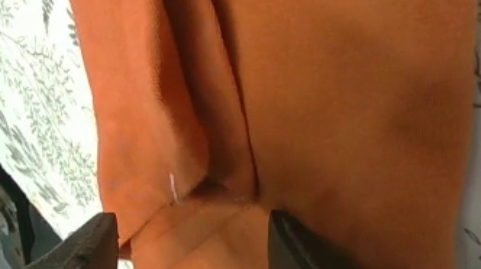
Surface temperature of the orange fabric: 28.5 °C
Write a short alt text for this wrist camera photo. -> A gripper hovers over a folded piece of fabric lying on a surface with a leafy print.
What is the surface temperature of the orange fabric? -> 28.5 °C
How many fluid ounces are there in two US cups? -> Two US cups hold 16 US fluid ounces.
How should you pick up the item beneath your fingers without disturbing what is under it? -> Pinch a raised fold gently and lift slowly, so that you don't catch the patterned surface below.
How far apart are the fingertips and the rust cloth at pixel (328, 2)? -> 6.8 cm.
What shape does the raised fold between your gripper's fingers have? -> A long, narrow ridge
